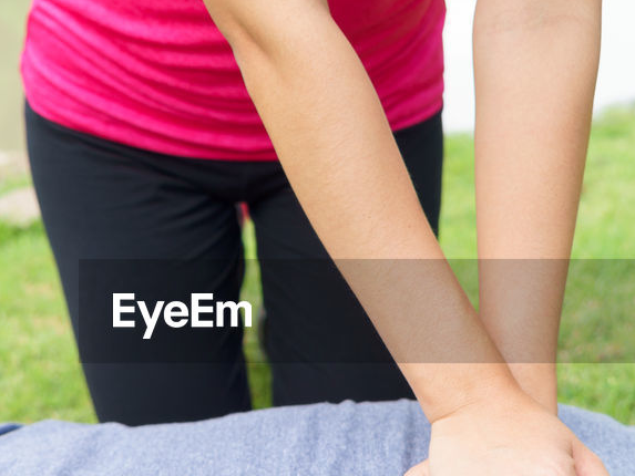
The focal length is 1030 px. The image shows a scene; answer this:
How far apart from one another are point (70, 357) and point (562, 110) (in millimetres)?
1518

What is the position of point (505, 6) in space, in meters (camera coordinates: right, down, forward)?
(0.24, -0.29, 1.32)

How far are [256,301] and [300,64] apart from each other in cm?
169

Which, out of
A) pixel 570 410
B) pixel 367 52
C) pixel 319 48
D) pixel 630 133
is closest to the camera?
pixel 319 48

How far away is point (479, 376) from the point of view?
104 centimetres

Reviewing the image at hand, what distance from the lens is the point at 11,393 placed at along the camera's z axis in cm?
226

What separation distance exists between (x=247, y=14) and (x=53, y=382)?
4.80 feet

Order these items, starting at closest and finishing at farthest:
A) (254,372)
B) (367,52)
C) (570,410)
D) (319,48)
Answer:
(319,48), (570,410), (367,52), (254,372)

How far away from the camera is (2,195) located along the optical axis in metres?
3.45

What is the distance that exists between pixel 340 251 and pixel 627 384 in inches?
52.8

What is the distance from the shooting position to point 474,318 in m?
1.07

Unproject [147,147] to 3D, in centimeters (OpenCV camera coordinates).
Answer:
(-26, -14, 155)

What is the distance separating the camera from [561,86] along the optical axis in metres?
1.28

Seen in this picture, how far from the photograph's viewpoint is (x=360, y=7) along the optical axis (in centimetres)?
146

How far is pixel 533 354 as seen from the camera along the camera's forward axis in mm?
1178

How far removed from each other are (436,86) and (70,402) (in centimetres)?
110

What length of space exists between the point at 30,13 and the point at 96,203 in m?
0.34

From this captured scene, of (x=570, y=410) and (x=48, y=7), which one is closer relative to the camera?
(x=570, y=410)

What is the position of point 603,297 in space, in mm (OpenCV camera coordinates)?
(724, 152, 2615)

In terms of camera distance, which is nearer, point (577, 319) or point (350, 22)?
point (350, 22)

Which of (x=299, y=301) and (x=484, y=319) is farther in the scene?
(x=299, y=301)

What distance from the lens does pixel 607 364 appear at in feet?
7.59

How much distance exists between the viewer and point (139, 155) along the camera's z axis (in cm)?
157
